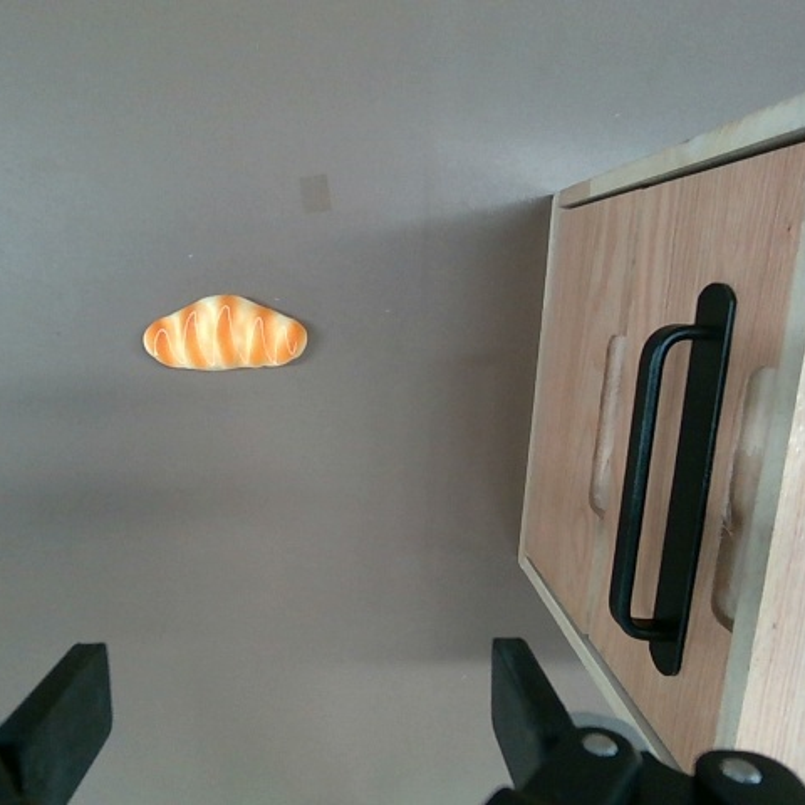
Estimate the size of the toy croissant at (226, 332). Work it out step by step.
Actual size ≈ 13.5 cm
Opposite edges: (145, 332), (306, 332)
Size in pixels = 306 − 145 = 161 px
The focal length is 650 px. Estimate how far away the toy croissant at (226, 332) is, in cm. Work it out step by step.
Depth = focal length × actual size ÷ size in pixels = 650 × 13.5 ÷ 161 = 54.5 cm
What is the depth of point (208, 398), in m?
0.583
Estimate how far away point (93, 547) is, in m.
0.608
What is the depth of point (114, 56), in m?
0.528
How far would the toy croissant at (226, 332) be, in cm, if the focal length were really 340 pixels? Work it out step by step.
Depth = focal length × actual size ÷ size in pixels = 340 × 13.5 ÷ 161 = 28.5 cm
